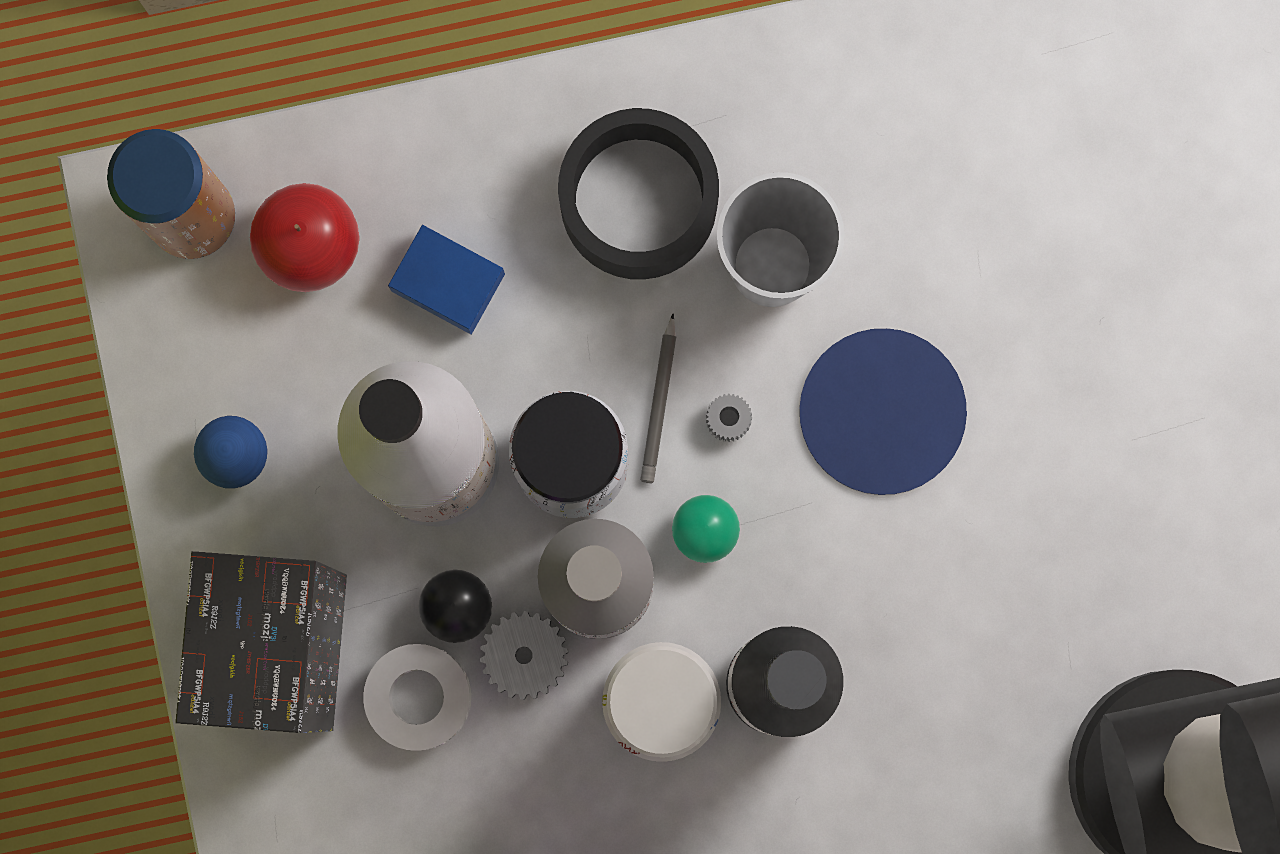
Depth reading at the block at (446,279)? approximately 168 cm
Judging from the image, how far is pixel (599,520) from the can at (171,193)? approximately 30 cm
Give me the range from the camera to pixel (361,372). approximately 170 cm
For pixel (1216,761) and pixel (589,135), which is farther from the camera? pixel (589,135)
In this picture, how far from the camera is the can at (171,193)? approximately 158 cm
